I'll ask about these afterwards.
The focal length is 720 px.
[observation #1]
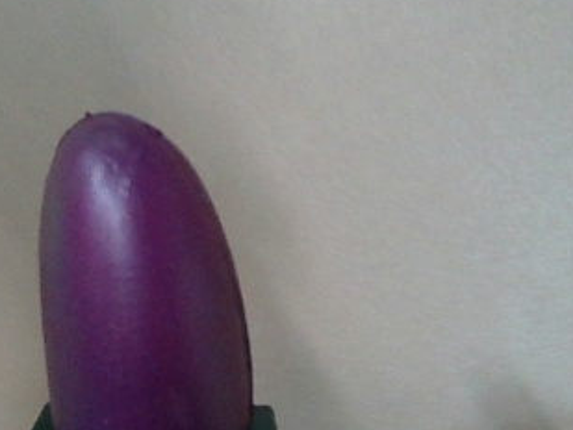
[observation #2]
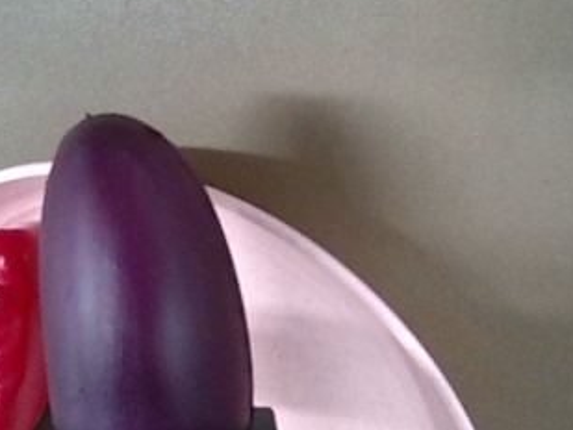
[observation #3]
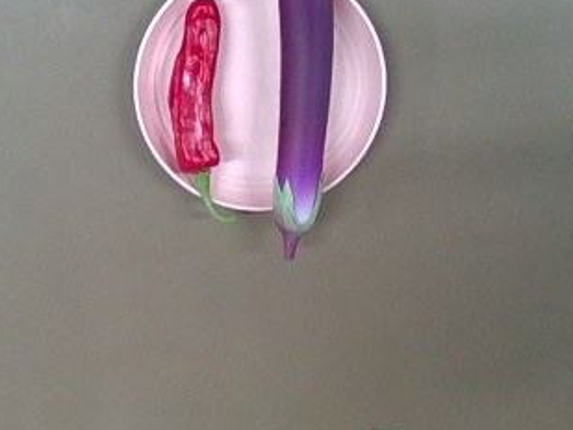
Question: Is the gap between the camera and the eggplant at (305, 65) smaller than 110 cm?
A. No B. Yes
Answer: B

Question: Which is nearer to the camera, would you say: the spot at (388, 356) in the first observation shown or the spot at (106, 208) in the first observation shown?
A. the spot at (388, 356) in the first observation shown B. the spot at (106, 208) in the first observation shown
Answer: B

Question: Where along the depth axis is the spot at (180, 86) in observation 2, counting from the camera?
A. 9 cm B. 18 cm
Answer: B

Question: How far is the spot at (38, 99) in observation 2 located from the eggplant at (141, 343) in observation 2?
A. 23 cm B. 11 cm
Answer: B

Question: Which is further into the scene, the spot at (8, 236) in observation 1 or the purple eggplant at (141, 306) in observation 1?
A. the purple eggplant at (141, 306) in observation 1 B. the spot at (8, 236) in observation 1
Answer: B

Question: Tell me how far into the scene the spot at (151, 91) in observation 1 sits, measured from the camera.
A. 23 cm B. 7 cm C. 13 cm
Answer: A

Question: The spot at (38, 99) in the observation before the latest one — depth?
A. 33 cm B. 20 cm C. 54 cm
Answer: B

